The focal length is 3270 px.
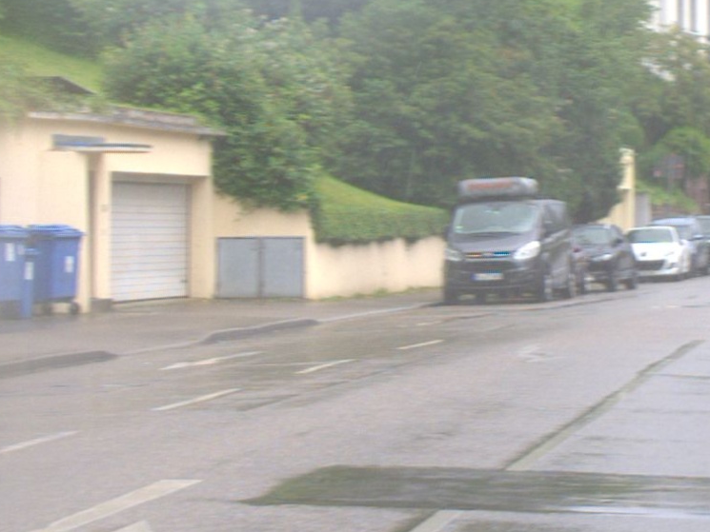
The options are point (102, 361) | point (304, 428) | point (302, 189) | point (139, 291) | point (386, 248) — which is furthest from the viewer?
point (386, 248)

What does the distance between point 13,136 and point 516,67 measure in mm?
27745

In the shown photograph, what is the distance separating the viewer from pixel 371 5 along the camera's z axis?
257 feet

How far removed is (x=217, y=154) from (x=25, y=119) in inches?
392

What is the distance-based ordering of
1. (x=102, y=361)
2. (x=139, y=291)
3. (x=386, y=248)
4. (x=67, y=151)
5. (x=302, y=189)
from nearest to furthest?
(x=102, y=361)
(x=67, y=151)
(x=139, y=291)
(x=302, y=189)
(x=386, y=248)

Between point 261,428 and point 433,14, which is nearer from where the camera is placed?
point 261,428

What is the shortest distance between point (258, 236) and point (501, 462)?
3925 cm

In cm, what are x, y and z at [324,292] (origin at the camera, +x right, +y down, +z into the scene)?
(-55, 47, 5893)

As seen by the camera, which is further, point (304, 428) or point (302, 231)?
point (302, 231)

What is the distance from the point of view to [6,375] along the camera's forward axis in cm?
3323

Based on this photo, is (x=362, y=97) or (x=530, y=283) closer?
(x=530, y=283)

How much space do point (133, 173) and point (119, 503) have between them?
35.5 m

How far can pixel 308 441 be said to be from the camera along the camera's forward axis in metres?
21.2

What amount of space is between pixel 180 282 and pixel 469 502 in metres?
39.9

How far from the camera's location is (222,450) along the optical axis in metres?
20.3

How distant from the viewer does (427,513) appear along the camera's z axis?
16.3 metres

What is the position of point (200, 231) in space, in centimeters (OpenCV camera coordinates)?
(-273, -61, 5756)

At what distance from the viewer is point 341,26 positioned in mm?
64352

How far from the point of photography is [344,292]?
195 ft

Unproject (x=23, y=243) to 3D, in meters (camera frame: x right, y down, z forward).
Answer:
(-4.66, -0.32, 45.84)

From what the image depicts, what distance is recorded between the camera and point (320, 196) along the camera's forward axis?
193 feet

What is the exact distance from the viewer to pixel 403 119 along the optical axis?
236 feet

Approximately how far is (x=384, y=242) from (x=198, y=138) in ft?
26.5
